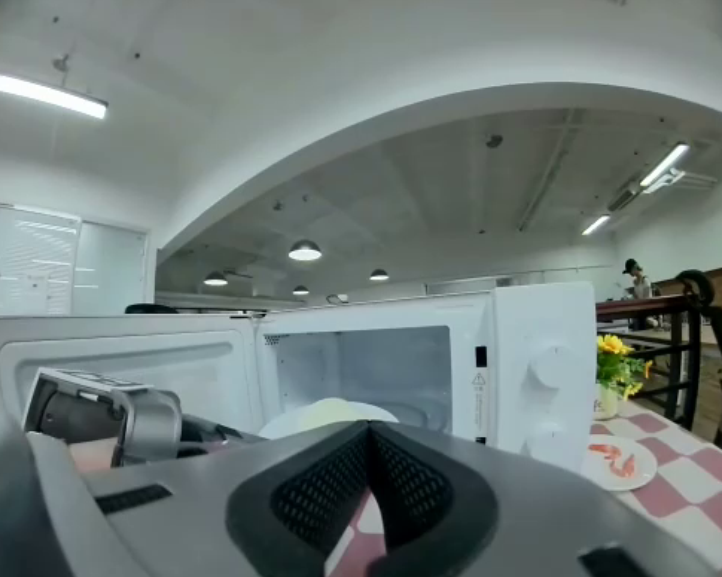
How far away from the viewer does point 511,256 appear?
4.779 metres

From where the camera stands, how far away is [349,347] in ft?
1.822

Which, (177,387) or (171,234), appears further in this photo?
(171,234)

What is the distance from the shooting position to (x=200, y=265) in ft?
17.041

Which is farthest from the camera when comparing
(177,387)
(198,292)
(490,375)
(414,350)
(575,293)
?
(198,292)

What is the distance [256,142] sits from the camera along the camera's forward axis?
5.597 ft

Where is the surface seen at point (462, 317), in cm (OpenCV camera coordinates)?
(10.8, 2.9, 22.4)

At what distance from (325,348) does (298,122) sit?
5.706 ft

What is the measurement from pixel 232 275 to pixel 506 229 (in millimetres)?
7128

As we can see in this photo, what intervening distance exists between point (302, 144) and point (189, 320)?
5.148ft

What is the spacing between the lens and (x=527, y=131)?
228.9cm

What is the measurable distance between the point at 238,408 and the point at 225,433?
0.194 meters

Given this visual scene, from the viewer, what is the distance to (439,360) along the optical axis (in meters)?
0.462

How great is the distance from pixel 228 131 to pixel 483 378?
294.3 centimetres

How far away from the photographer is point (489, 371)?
200 mm

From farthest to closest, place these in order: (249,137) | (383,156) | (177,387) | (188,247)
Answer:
(188,247), (383,156), (249,137), (177,387)

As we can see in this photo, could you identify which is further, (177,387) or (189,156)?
(189,156)

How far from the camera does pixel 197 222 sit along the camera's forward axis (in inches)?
83.95

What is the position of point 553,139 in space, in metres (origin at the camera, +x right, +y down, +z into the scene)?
(2.633, -2.210, 2.284)

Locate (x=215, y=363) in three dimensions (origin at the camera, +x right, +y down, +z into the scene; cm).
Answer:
(-20.5, 10.0, 27.3)

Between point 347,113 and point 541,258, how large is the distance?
542.5cm

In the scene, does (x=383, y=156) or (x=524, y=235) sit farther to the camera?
(x=524, y=235)

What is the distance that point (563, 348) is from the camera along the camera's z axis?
0.149 metres
